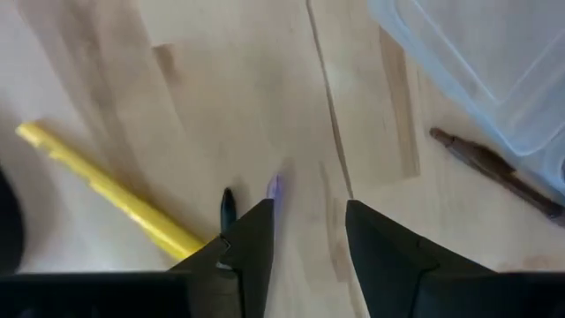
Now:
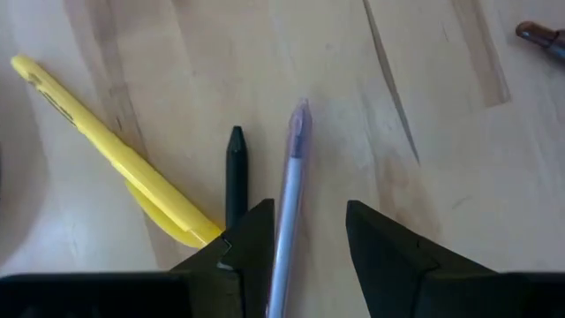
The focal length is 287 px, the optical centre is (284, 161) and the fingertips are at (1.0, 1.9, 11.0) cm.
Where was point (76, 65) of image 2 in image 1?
[80, 130]
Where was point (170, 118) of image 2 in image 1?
[172, 176]
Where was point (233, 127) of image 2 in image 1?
[225, 189]
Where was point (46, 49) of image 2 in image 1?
[47, 115]
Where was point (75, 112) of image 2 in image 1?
[90, 175]
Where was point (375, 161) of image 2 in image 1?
[327, 213]
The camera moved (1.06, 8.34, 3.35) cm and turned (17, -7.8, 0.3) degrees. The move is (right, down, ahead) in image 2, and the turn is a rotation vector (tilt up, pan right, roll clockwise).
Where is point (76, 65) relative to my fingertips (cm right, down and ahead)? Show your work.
In image 1: (80, 130)
Lens distortion: small
Without the rotation = (80, 130) rotated by (-17, 7.8, -0.3) degrees = (132, 216)
Disparity in y = 216 - 65 = 151 px
Pixels from centre = 216 - 161 = 55 px
Depth = (focal length · move down - pixels from centre · move ahead) / disparity = (287 · 8.34 - 55 · 3.35) / 151 = (2393.58 - 184.25) / 151 = 2209.33 / 151 = 14.6 cm
Right of the camera ≈ -10.8 cm
Down from the camera ≈ -5.0 cm
From the fingertips = (right, down, depth) - fingertips = (-10.8, -5.0, 14.6) - (1.0, 1.9, 11.0) = (-11.8, -6.9, 3.6) cm
Is that point where the fingertips would close? no
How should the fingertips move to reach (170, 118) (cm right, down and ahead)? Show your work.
In image 1: (172, 176)
Lens distortion: small
Without the rotation = (172, 176) rotated by (-17, 7.8, -0.3) degrees = (210, 263)
Disparity in y = 263 - 118 = 145 px
Pixels from centre = 263 - 161 = 102 px
Depth = (focal length · move down - pixels from centre · move ahead) / disparity = (287 · 8.34 - 102 · 3.35) / 145 = (2393.58 - 341.7) / 145 = 2051.88 / 145 = 14.2 cm
Right of the camera = (x - centre x) · depth / focal length = (170 - 284) · 14.2 / 287 = -5.6 cm
Down from the camera = (y - centre y) · depth / focal length = (118 - 161) · 14.2 / 287 = -2.1 cm
From the fingertips = (right, down, depth) - fingertips = (-5.6, -2.1, 14.2) - (1.0, 1.9, 11.0) = (-6.6, -4.0, 3.2) cm
Is that point where the fingertips would close? no
